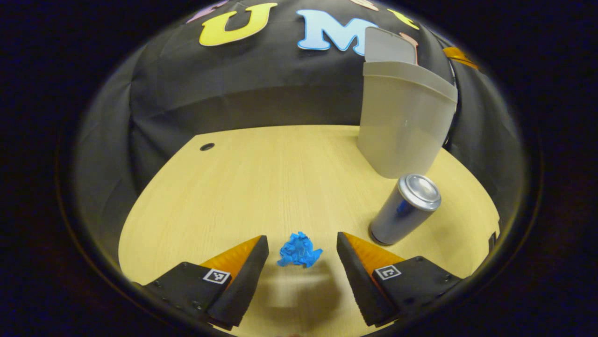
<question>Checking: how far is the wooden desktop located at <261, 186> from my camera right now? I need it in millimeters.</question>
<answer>288</answer>
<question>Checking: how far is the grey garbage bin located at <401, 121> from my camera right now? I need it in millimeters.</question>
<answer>212</answer>
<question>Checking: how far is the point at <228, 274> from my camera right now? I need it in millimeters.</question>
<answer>63</answer>
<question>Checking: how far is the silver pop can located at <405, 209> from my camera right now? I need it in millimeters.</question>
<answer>130</answer>
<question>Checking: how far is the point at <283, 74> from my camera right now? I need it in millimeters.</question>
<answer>423</answer>
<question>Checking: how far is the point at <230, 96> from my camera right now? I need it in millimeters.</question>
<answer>463</answer>
